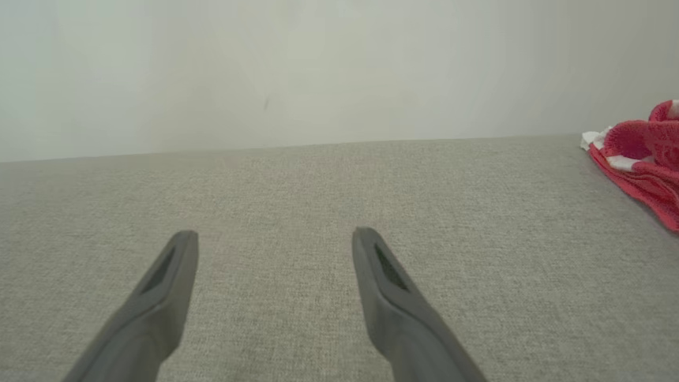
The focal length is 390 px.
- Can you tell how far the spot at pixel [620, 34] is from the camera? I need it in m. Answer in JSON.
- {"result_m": 0.464}
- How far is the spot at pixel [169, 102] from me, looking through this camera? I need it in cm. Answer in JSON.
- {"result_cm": 51.0}
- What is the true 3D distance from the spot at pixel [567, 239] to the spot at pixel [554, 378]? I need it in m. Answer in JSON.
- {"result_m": 0.092}
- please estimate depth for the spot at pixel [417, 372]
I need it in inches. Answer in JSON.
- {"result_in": 2.7}
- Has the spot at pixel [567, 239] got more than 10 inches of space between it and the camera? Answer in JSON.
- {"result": false}
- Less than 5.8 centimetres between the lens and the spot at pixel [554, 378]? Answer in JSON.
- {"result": false}
